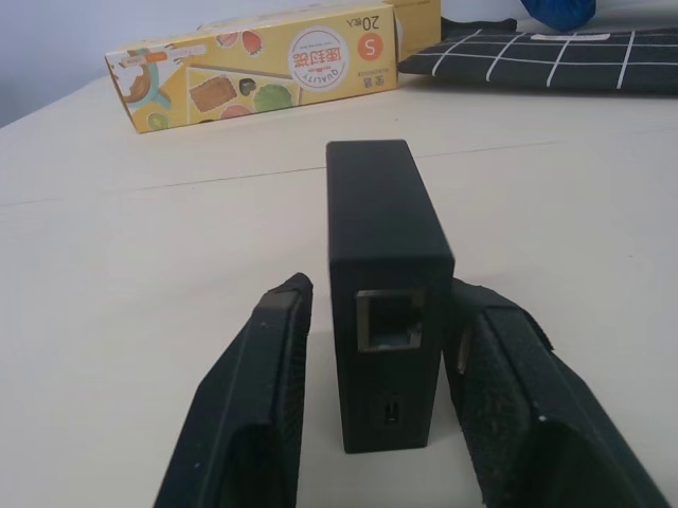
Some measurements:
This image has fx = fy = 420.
A grasp on the box requires a jaw opening of about 21 mm.
Relative to the camera, the box sits at a depth of 73 mm.
Physically, the box is about 77 mm in length.
